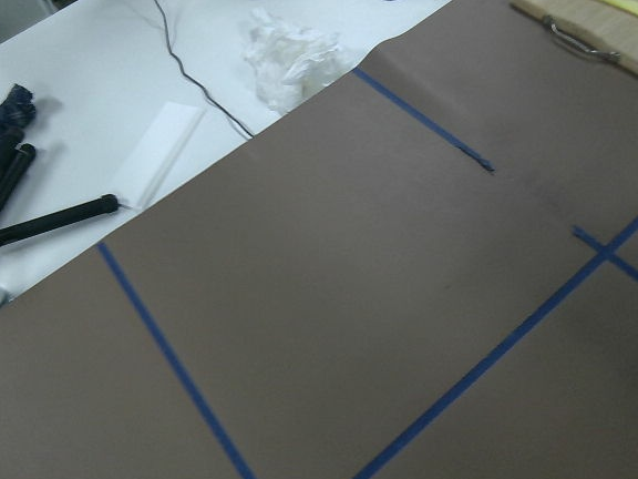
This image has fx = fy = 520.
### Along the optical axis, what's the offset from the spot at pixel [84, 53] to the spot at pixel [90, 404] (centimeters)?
-47.3 centimetres.

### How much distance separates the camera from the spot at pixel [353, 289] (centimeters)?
54.0 centimetres.

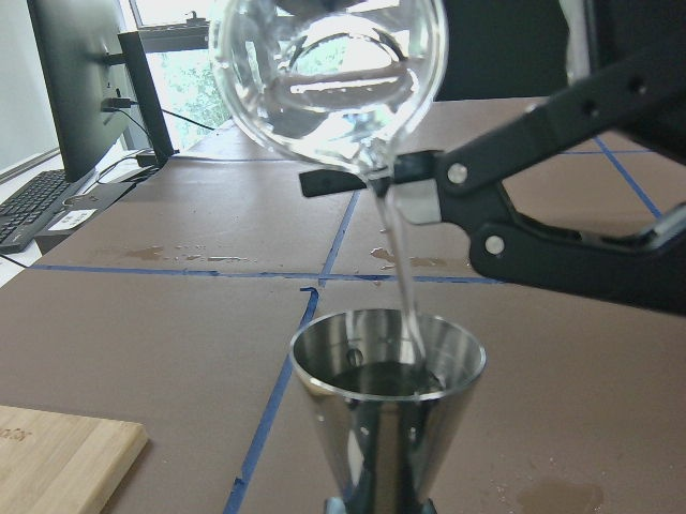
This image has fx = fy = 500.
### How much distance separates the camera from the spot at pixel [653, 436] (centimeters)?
34.9 centimetres.

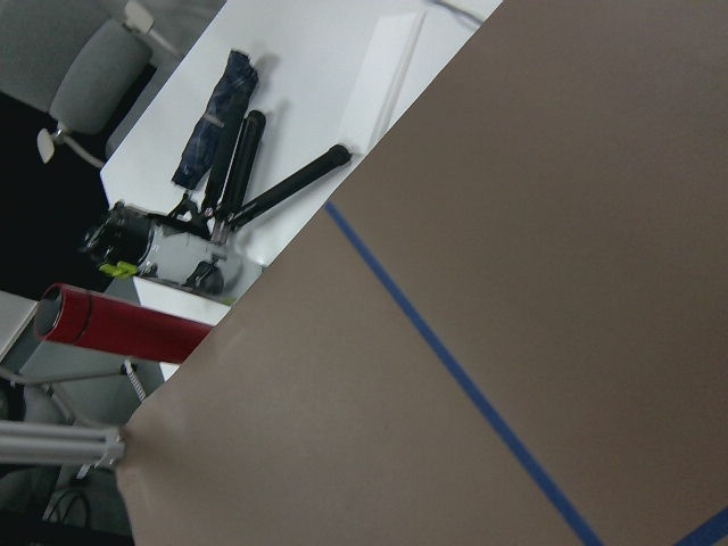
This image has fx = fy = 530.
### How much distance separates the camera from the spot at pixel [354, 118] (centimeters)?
71.5 centimetres.

